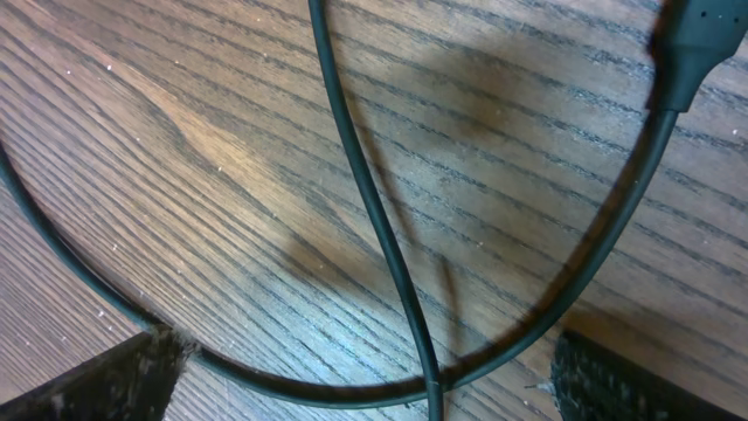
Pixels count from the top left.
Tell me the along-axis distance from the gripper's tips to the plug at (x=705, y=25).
Close to 1.0 cm.

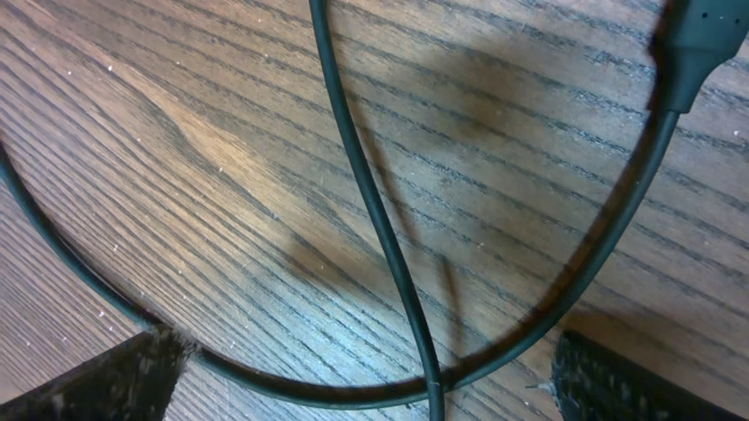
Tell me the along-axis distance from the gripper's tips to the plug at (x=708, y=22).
Close to 1.0 cm.

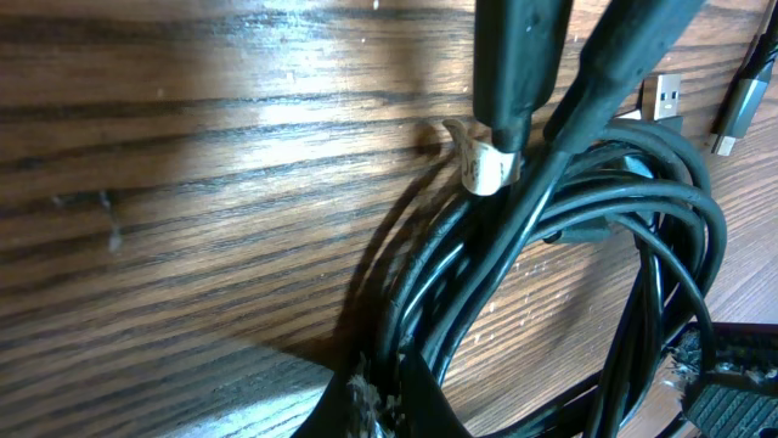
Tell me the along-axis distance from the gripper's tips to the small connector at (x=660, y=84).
Close to 5.6 cm.

